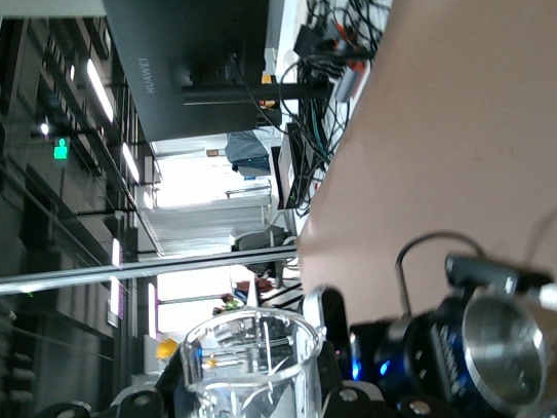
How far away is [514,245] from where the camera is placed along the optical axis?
0.363 metres

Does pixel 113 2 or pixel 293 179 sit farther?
pixel 293 179

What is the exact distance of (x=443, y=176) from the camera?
1.530 feet

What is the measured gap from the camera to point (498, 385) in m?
0.192

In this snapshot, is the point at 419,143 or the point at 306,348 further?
the point at 419,143

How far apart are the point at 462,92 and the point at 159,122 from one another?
32.07 inches

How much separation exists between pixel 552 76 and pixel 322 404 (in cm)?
31.8

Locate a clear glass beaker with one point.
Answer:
(248, 383)

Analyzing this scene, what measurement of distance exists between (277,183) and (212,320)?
125.2 cm

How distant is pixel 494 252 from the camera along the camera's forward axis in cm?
38.9

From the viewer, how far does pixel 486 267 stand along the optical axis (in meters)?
0.246

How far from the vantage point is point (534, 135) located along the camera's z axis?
0.327 metres

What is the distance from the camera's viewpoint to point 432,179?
19.41 inches

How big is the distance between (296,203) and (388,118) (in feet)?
2.204

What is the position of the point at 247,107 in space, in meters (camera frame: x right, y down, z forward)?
(-0.081, -0.267, 1.050)

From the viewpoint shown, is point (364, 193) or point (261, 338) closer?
point (261, 338)

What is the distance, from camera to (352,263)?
83.5cm

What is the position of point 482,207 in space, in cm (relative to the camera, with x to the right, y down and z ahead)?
(20.9, -0.1, 40.2)
